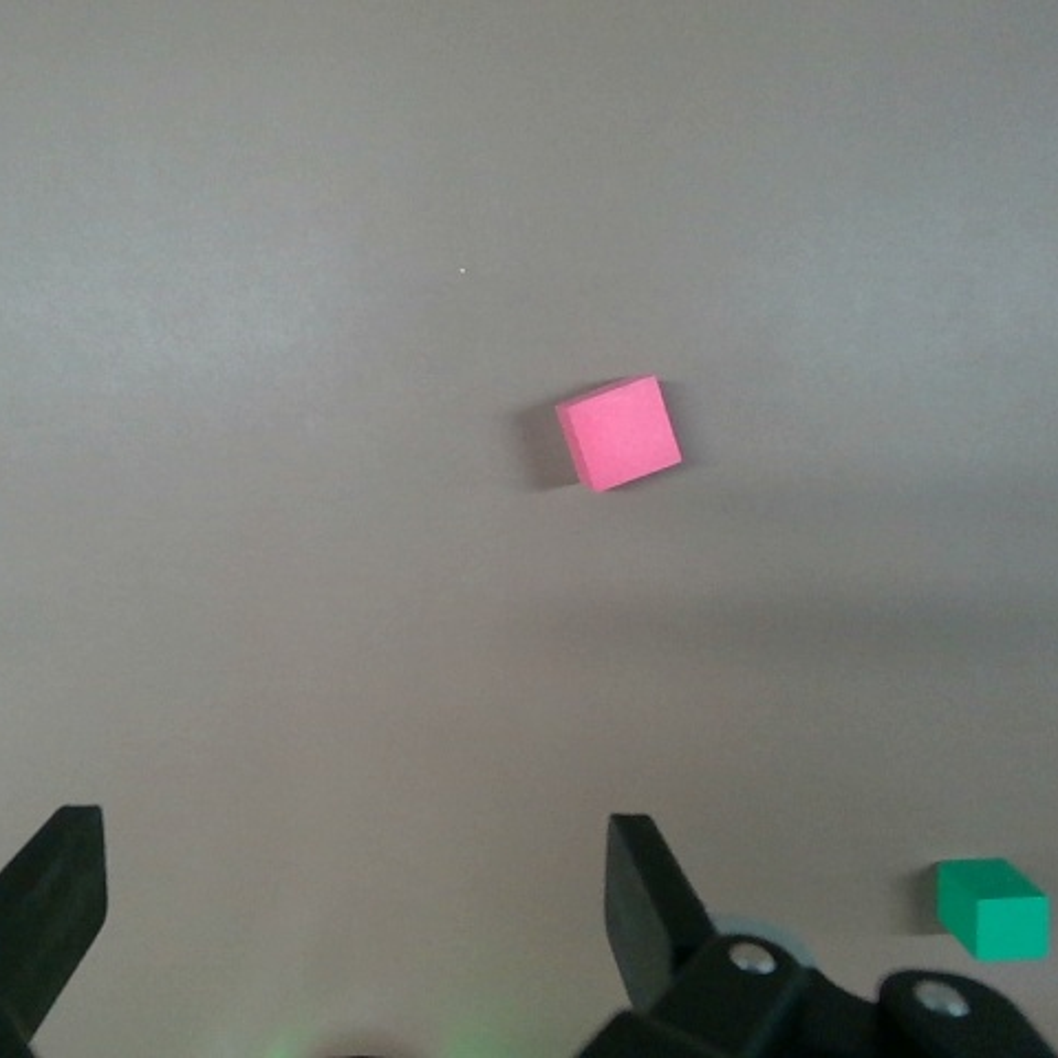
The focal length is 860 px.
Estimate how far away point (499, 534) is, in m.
0.62
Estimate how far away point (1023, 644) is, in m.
0.62
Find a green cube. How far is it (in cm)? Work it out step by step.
Position in the image: (992, 909)
Opposite edges: (994, 860), (994, 959)
Span in the image = 959 - 860 = 99 px
True span ~ 7.0 cm
Distance = focal length * true span / span in the image = 860 * 7.0 / 99 = 60.8 cm
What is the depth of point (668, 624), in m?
0.63
